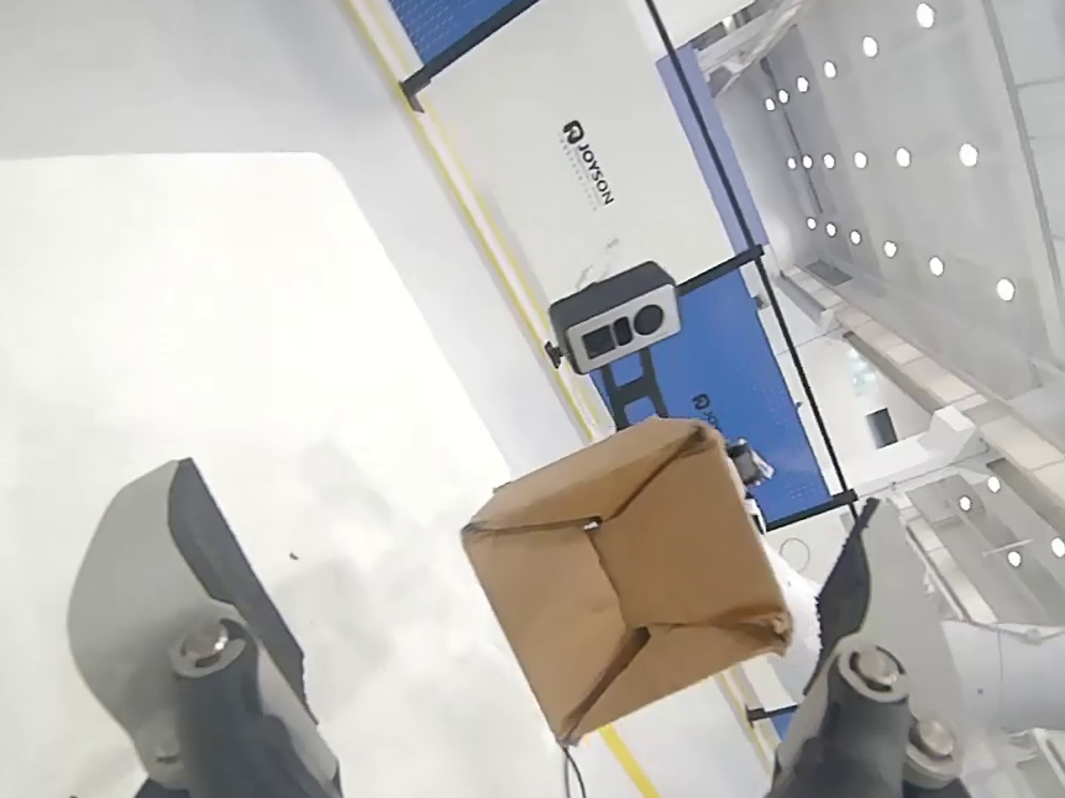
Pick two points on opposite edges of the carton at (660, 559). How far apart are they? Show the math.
Physical size ≈ 8.5 cm
Endpoints: (503, 629), (752, 519)
Size in the image = √((752 - 503)² + (629 - 519)²) = 272 px
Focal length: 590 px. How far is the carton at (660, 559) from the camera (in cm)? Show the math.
Depth = focal length × physical size / size in the image = 590 × 8.5 / 272 = 18.4 cm
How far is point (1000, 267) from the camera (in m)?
5.531
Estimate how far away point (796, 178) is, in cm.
737.2
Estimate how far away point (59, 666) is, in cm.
23.1
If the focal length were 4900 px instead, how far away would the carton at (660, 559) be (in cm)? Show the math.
Depth = focal length × physical size / size in the image = 4900 × 8.5 / 272 = 153.1 cm
